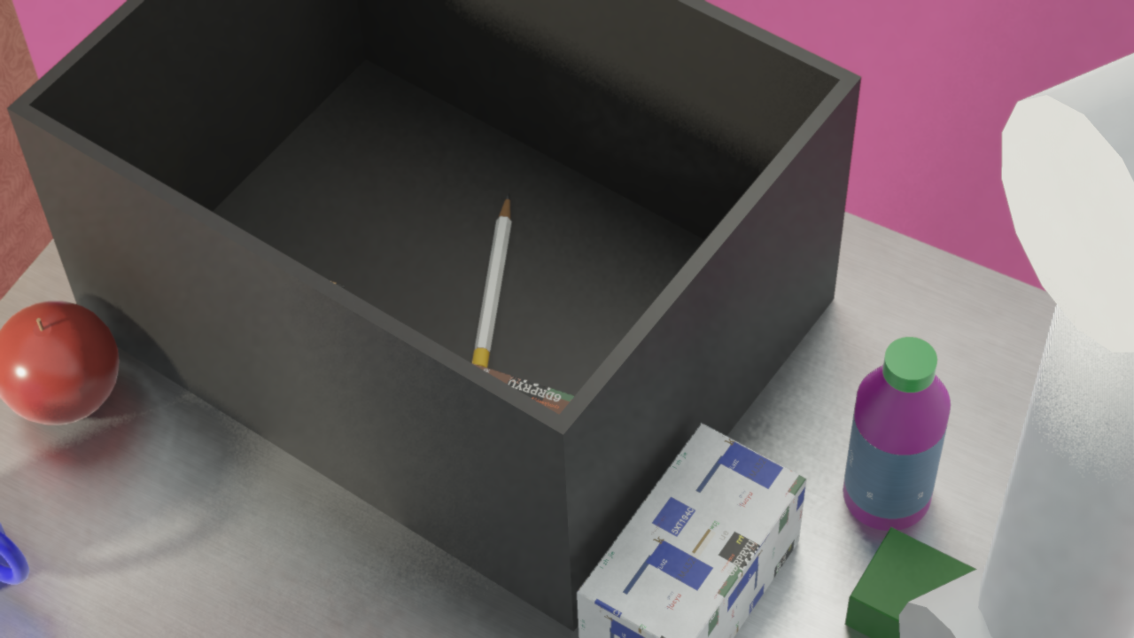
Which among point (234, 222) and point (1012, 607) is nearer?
point (1012, 607)

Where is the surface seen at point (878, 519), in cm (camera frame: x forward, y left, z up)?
(133.9, -19.1, -12.3)

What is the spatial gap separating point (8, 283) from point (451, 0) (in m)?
0.749

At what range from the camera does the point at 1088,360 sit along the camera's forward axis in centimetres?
83.3

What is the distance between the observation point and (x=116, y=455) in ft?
4.577

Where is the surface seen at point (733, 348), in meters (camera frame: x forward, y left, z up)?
(1.315, -0.101, -0.018)

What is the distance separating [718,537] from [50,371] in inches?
16.89

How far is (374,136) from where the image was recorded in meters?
1.541

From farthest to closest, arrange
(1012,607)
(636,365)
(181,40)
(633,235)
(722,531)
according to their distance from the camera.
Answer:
(633,235) → (181,40) → (722,531) → (636,365) → (1012,607)

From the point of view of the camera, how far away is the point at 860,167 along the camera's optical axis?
2303 mm

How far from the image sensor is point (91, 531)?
1363 millimetres

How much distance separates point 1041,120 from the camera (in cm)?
75.8

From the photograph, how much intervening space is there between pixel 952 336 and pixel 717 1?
1.084 meters

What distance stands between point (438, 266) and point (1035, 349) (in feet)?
1.308

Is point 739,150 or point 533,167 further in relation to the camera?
point 533,167

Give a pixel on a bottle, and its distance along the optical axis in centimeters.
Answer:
(897, 438), 126.4 centimeters

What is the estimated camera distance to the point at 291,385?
4.298 ft

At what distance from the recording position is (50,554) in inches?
53.31
